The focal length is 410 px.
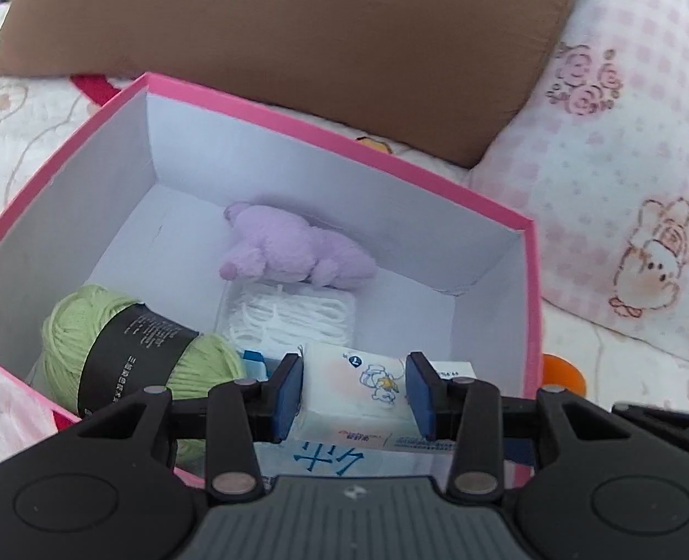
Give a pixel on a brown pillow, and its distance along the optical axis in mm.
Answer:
(293, 21), 316 mm

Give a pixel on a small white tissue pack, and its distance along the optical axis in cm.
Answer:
(356,394), 14.6 cm

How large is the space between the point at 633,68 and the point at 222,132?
1.193 ft

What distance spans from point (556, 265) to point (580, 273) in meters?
0.028

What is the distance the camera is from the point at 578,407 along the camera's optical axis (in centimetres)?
8.3

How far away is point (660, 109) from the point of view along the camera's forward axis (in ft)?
0.917

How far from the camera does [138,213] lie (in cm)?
30.2

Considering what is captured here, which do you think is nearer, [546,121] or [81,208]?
[81,208]

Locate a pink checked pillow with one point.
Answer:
[651, 175]

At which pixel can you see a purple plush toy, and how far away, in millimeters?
(293, 254), 257 millimeters

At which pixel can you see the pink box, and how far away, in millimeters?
[325,137], 247 millimeters

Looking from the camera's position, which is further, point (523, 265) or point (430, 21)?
point (430, 21)

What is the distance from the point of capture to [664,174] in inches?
11.78

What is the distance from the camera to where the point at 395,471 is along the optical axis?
237 mm

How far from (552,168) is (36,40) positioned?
570mm

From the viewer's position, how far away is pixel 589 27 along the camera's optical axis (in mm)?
280

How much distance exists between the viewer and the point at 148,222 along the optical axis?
0.300m

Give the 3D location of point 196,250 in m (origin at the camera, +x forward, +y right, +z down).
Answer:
(0.300, -0.113, -0.022)

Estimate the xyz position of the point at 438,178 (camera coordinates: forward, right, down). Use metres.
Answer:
(0.248, 0.059, -0.063)

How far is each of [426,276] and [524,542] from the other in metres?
0.285

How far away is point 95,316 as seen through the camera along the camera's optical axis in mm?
182

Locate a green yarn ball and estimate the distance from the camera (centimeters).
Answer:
[126,350], 17.7 centimeters
